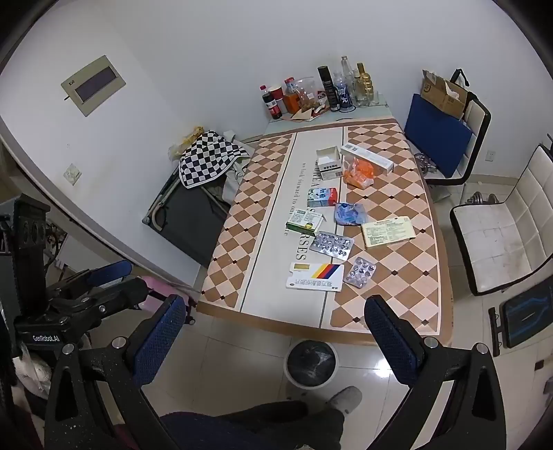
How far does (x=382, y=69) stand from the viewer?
766mm

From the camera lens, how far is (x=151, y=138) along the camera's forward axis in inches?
45.35

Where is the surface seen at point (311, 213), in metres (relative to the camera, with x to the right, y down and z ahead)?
(0.107, -0.063, 0.623)

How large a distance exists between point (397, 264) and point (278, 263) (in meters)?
0.325

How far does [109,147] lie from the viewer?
905 mm

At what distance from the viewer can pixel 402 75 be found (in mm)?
750

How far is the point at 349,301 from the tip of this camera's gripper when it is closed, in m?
0.395

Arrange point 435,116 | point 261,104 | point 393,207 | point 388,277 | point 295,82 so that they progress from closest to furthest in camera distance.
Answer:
point 388,277, point 393,207, point 435,116, point 295,82, point 261,104

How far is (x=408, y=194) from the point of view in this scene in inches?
21.41

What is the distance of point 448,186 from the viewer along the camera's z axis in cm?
122.4

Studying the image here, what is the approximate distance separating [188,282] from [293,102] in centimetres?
144.0

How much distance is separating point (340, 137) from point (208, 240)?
1105mm

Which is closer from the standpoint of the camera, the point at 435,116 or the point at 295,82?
the point at 435,116

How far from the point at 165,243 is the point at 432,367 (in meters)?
1.518

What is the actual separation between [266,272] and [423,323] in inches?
17.18

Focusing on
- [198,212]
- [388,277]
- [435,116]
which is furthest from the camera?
[198,212]

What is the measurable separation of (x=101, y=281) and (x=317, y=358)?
1096mm

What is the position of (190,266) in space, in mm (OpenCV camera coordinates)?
(-655, 238, 1539)

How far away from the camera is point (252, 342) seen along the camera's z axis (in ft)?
4.017

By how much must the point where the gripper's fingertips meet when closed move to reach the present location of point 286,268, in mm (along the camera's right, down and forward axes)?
(29, 55, 448)

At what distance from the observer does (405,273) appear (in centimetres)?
43.9

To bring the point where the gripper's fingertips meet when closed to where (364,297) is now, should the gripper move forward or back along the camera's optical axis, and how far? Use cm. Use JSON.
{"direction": "forward", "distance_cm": 32.5}

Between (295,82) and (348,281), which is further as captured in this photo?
(295,82)

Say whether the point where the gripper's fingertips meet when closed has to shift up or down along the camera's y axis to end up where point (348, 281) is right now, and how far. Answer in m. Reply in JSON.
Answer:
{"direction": "down", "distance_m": 0.076}

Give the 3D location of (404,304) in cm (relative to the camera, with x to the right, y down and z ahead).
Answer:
(29.4, 15.8, 40.5)

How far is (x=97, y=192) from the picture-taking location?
34.87 inches

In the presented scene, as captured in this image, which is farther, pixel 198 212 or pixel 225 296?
pixel 198 212
